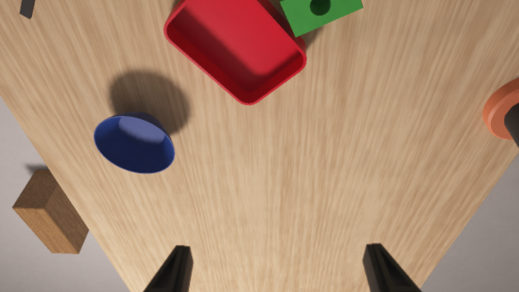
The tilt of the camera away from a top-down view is 44°.
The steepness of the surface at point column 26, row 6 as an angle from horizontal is 0°.
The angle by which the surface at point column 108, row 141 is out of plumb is 31°.
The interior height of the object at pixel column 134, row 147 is 1.4 inches.
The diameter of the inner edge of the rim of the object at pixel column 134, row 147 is 4.2 inches.
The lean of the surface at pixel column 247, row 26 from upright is 90°.
